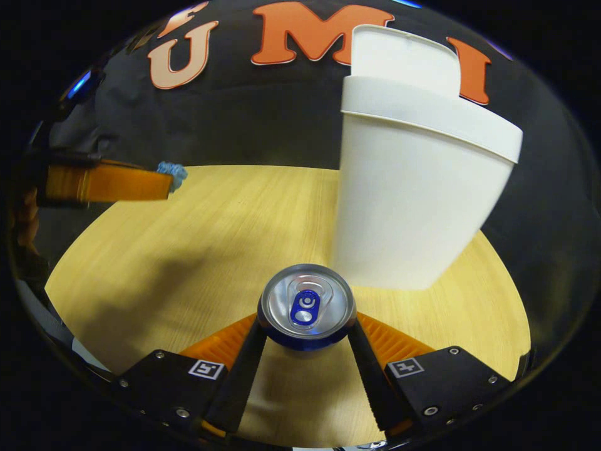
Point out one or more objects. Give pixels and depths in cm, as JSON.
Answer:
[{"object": "pop can", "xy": [307, 305], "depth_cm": 10.8}]

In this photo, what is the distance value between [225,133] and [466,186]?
57.1 cm

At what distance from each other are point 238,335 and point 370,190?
15.6 cm

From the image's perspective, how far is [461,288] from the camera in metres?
0.225

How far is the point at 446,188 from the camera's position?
0.430 ft

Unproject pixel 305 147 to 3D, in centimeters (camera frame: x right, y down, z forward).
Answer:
(1.4, -23.9, 50.4)

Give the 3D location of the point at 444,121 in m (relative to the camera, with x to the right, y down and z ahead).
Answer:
(0.104, -0.087, 0.097)

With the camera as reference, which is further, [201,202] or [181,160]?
[181,160]

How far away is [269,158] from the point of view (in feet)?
1.786

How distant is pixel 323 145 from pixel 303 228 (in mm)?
297

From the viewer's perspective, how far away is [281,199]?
0.413m

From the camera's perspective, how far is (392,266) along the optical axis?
0.682ft

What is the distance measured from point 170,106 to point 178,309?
615mm

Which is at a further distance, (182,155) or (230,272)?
(182,155)

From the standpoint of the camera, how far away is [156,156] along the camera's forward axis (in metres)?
0.555

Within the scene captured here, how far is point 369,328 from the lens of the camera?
0.112 m

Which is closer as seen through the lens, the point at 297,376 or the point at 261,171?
the point at 297,376

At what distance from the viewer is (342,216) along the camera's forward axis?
189 millimetres
